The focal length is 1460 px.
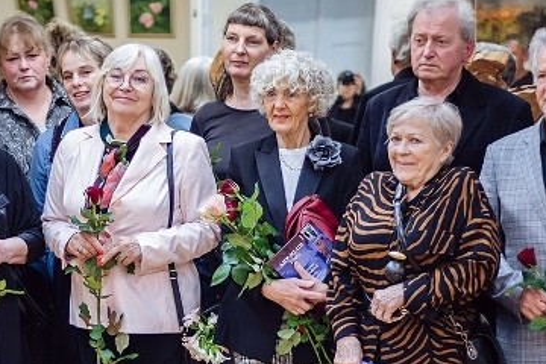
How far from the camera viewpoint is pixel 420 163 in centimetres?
386

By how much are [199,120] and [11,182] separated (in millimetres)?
738

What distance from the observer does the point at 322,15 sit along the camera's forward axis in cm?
533

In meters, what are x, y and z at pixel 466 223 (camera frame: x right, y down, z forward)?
(0.51, 0.11, 3.86)

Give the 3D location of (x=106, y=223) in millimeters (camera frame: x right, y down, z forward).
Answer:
(-471, 118, 4123)

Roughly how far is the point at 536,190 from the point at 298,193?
65cm

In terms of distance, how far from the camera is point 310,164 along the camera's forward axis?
4.11 m

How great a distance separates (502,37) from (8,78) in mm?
1789

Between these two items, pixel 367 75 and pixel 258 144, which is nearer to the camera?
pixel 258 144

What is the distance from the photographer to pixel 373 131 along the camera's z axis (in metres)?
4.38

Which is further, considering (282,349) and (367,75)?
(367,75)

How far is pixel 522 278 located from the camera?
3.96m

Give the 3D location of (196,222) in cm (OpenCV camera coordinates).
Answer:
(-22, 12, 419)

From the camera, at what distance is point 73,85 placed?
16.0 feet

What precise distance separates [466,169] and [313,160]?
436 mm

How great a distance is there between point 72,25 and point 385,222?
1.91m

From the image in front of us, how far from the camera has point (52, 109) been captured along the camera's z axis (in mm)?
4931

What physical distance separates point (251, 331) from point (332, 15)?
1.67 metres

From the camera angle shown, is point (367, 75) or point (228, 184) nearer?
point (228, 184)

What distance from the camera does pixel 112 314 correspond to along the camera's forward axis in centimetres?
412

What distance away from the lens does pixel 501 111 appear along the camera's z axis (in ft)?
14.3
